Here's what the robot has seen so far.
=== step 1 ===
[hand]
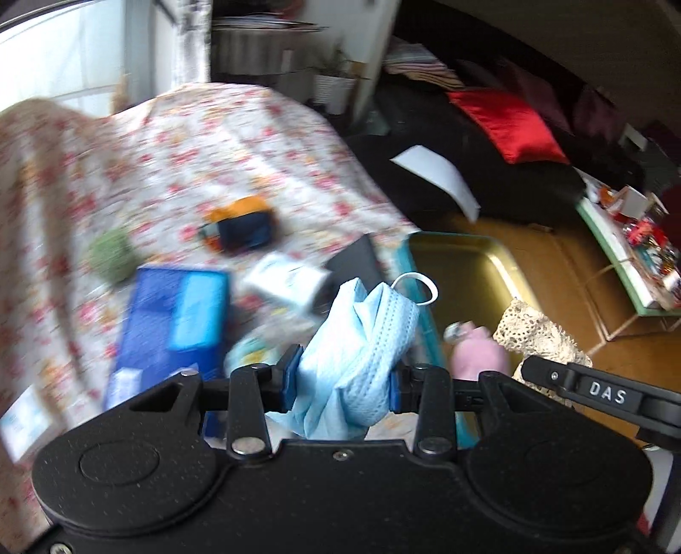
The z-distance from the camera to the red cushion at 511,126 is 35.9 in.
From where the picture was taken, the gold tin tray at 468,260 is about 17.9 in away.
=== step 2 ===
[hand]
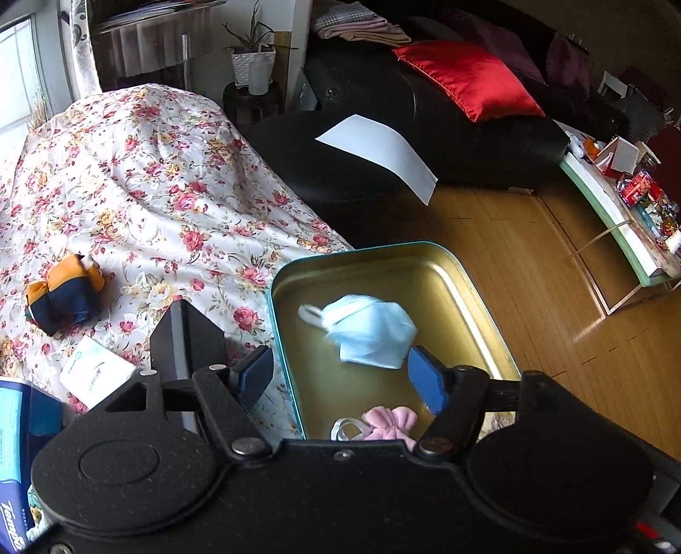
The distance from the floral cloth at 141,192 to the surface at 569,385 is 39.1 in.
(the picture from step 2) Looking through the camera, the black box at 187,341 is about 6.9 in away.
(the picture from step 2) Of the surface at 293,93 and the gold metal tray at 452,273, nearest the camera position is the gold metal tray at 452,273.
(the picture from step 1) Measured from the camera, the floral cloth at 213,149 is 18.4 in away.
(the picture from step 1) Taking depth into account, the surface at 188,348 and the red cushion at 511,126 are 45.4 in apart.
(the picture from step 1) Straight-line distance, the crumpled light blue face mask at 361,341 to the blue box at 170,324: 6.9 in.
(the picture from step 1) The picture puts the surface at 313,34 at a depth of 32.7 in.
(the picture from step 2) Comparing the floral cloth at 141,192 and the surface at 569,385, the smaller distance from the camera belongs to the floral cloth at 141,192.
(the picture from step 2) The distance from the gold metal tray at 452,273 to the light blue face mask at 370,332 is 5.1 in.
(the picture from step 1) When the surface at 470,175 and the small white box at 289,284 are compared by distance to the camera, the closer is the small white box at 289,284.
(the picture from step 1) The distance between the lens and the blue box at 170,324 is 8.7 in.
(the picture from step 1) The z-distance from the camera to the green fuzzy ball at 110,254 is 10.3 in.
